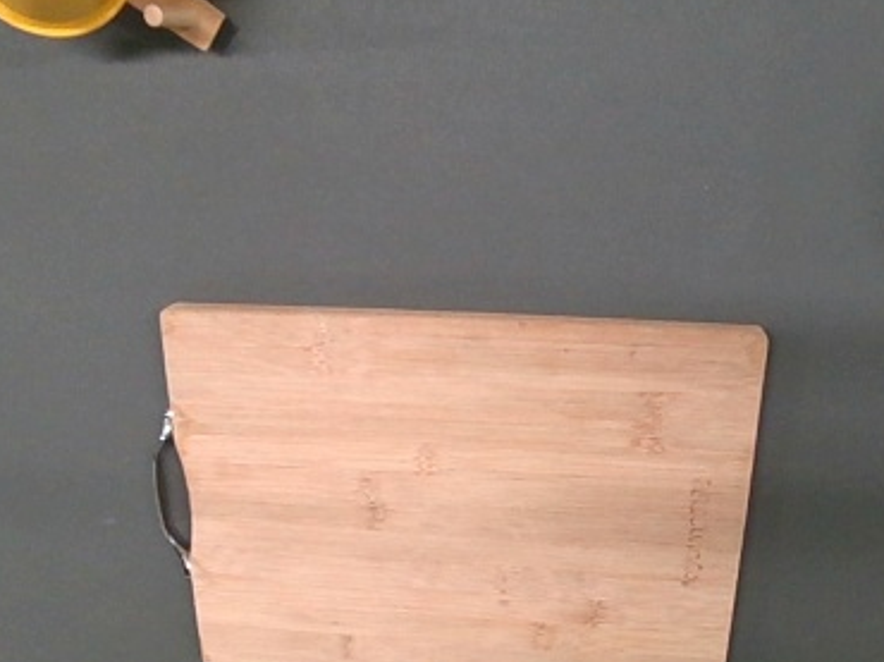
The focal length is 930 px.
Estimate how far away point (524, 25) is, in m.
0.452
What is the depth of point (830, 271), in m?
0.477
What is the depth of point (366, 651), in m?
0.584
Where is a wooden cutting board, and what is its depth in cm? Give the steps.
Location: (495, 503)
Opposite edges: (189, 494), (743, 517)
Span in pixels = sqrt((743 - 189)^2 + (517 - 494)^2) = 554 px
Physical span: about 32.4 cm
Distance = focal length * physical span / span in pixels = 930 * 32.4 / 554 = 54.4 cm
